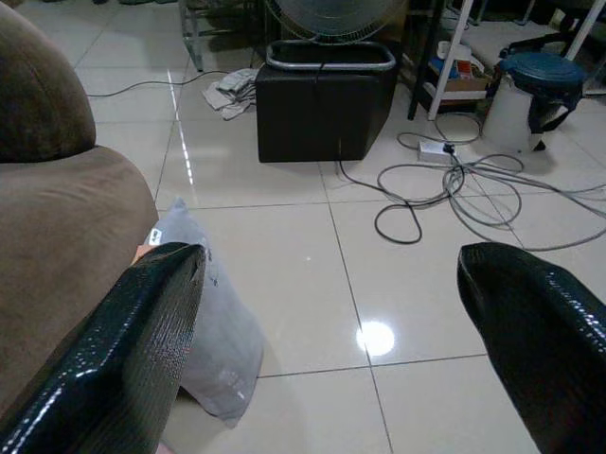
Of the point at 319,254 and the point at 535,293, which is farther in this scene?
the point at 319,254

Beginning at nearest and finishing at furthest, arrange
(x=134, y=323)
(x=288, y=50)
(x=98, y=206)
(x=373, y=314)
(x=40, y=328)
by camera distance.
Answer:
1. (x=134, y=323)
2. (x=40, y=328)
3. (x=98, y=206)
4. (x=373, y=314)
5. (x=288, y=50)

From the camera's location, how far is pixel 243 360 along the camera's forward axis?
0.72m

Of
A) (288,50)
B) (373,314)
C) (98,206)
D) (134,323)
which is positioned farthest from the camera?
(288,50)

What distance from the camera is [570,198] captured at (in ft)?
4.14

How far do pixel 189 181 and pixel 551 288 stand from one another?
4.137ft

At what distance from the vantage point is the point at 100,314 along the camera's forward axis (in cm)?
6.6

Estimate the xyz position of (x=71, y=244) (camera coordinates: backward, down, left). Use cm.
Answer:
(-56.2, 2.9, 33.6)

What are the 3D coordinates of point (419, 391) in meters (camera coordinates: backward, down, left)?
(-0.802, 0.347, -0.245)

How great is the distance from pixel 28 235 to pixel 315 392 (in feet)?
1.92

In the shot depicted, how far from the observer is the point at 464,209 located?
1.20 m

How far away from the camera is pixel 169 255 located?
89 mm

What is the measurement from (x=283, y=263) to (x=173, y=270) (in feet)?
3.12

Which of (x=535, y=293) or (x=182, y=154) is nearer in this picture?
(x=535, y=293)

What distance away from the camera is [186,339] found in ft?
0.29

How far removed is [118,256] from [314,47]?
0.95 metres

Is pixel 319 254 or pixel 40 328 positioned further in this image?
pixel 319 254

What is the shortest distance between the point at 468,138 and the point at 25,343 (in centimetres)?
150.3

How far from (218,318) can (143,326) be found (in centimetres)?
58.8

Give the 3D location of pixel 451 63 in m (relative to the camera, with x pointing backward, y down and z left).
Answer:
(-1.442, -0.603, -0.559)

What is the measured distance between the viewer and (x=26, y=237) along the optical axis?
556mm

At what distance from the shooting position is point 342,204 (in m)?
1.20

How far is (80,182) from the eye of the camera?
0.67 meters
